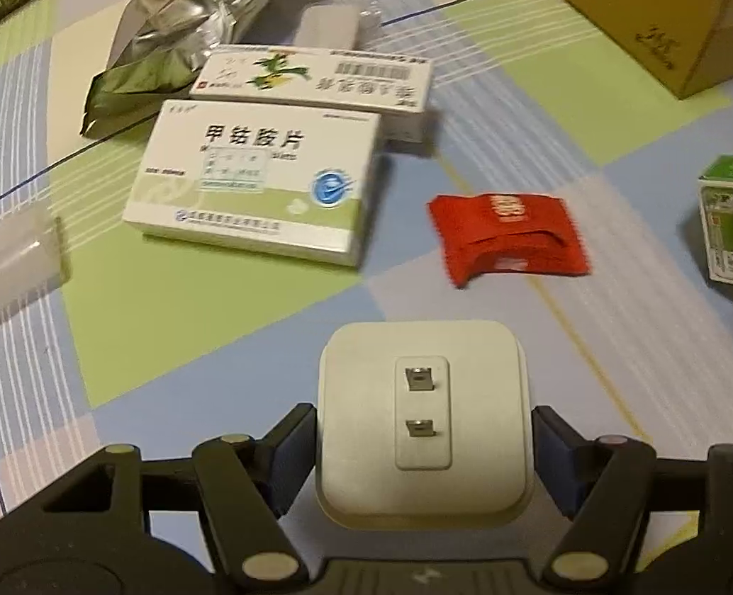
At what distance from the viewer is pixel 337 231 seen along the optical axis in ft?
0.753

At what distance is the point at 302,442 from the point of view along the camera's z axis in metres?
0.124

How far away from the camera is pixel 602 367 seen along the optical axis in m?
0.222

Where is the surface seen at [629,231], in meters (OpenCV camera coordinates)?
(0.136, -0.035, 0.251)

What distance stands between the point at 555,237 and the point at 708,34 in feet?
0.560

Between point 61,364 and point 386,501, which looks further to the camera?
point 61,364

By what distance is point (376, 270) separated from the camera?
0.819 feet

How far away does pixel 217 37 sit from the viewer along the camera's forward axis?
0.907 ft

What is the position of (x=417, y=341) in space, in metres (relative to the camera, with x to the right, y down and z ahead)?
(0.013, 0.011, 0.138)

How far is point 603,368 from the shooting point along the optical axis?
0.222 metres

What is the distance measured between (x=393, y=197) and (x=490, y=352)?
0.150 meters

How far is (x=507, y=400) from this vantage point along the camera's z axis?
0.126 metres

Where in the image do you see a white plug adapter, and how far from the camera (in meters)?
[423,423], 0.124 meters

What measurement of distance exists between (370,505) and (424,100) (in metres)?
0.189

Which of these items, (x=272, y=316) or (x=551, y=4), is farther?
(x=551, y=4)

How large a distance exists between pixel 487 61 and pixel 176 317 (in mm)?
241

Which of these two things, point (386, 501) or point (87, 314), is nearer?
point (386, 501)

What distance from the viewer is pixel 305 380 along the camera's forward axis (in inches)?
9.02
